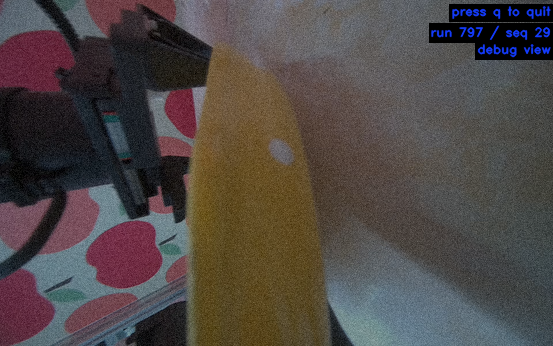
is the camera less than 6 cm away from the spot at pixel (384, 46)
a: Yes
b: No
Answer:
b
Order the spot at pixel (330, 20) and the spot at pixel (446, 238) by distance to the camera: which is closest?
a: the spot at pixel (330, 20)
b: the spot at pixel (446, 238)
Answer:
b
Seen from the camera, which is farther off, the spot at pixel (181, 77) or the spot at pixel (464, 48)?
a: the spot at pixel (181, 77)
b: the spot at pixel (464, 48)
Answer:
a
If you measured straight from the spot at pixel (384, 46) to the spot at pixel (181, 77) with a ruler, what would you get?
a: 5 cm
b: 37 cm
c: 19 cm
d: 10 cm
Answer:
d
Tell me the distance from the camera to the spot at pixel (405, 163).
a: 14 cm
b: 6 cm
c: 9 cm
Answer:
c
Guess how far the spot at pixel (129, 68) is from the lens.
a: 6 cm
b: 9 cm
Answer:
b
